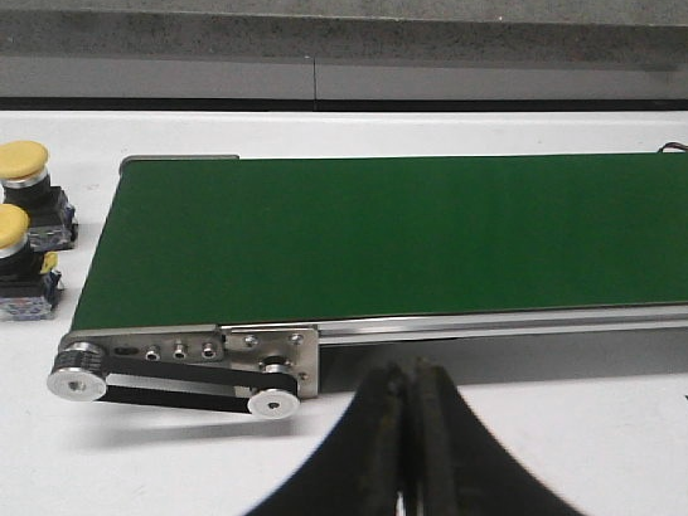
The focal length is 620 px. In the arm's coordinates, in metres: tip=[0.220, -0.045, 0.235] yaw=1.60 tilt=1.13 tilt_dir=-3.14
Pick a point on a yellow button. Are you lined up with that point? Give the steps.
Yellow button: at (23, 159)
Spot straight below the gripper: below the image
Offset right in the image ≈ -0.238 m
Offset up in the image ≈ 0.283 m
Image right, in the arm's axes = (cos(yaw), sin(yaw)) = (cos(1.60), sin(1.60)) = (-0.029, 1.000)
Image up, in the arm's axes = (-sin(yaw), cos(yaw)) = (-1.000, -0.029)
Move = offset right × image right + offset up × image up = -0.238 × (-0.029, 1.000) + 0.283 × (-1.000, -0.029) = (-0.276, -0.246) m
New position = tip + move = (0.220, -0.045) + (-0.276, -0.246) = (-0.056, -0.291) m
Distance to move = √((-0.276)² + (-0.246)²) = 0.370 m
Lined up (within 0.02 m)? 0.370 ≥ 0.02, so no
